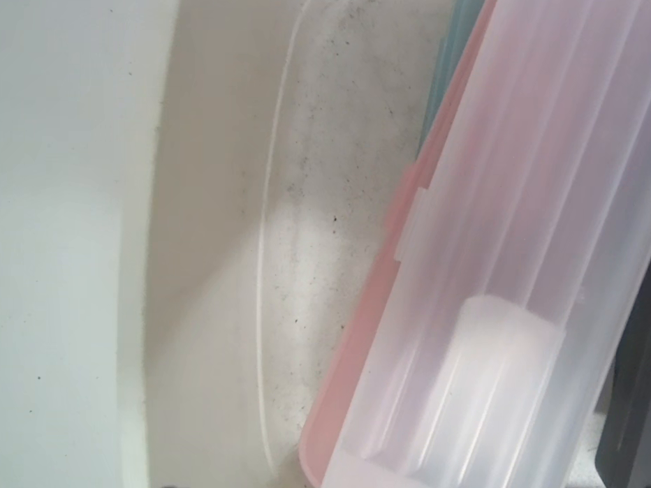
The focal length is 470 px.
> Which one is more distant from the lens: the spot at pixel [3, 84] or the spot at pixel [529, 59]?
spot at pixel [3, 84]
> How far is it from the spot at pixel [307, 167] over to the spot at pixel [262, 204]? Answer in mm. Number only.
26
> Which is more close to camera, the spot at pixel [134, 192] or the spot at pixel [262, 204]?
spot at pixel [134, 192]
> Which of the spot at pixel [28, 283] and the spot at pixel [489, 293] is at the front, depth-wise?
spot at pixel [489, 293]
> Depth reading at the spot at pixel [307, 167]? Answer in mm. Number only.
216
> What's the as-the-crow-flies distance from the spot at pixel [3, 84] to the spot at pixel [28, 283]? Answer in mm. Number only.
85
